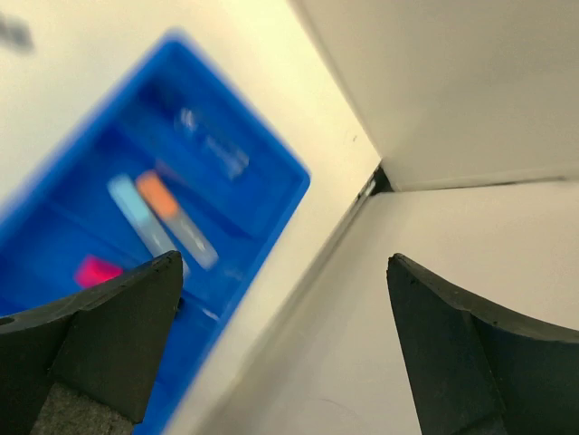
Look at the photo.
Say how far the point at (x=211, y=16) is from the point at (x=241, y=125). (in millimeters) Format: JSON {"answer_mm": 145}
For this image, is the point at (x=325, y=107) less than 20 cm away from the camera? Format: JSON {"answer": false}
